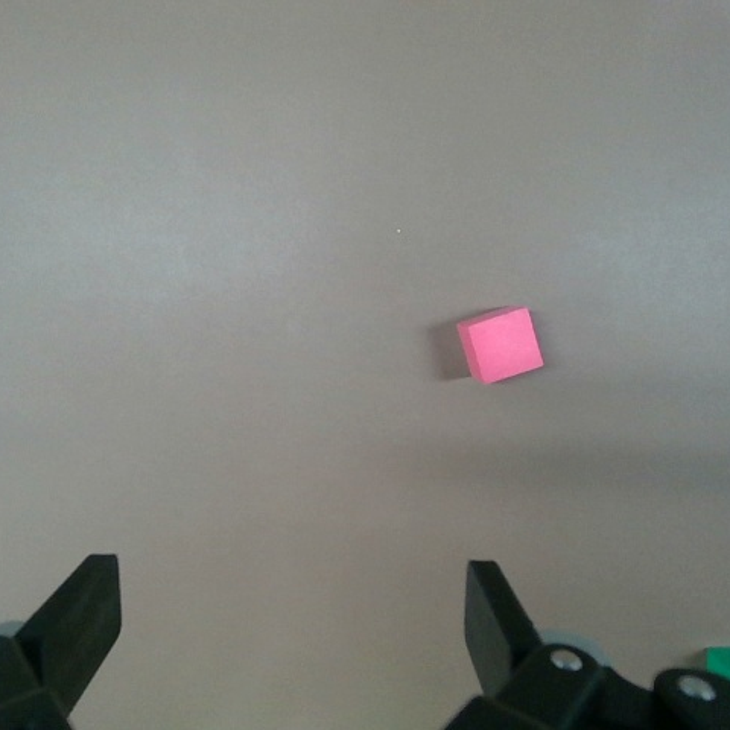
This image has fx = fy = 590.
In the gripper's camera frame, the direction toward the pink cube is up.
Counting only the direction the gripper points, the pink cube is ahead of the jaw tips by 407 mm.
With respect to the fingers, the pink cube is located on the right.
